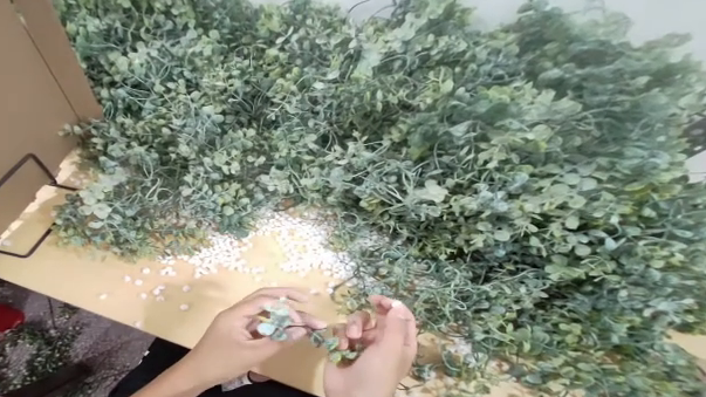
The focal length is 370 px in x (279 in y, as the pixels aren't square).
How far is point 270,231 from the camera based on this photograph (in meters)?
0.504

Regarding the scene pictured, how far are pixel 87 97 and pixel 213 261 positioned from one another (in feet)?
1.088

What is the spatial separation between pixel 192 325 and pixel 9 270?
0.249m

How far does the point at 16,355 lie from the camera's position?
2.654ft

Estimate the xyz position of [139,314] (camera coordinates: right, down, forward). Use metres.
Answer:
(-0.245, 0.179, 0.369)

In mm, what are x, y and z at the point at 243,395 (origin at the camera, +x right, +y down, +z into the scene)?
(-159, 394, 493)

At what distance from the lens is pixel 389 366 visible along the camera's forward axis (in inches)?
12.87

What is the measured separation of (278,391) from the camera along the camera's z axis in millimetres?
504

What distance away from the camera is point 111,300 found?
36.8 cm

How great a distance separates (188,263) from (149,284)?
0.059 meters

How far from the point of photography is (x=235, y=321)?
307mm

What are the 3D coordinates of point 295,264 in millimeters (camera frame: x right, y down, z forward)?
(-76, 118, 480)

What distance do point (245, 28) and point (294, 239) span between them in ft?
1.368

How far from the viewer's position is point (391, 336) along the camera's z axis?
0.345 metres

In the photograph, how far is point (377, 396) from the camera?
31.5cm

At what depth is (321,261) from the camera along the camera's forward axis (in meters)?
0.495
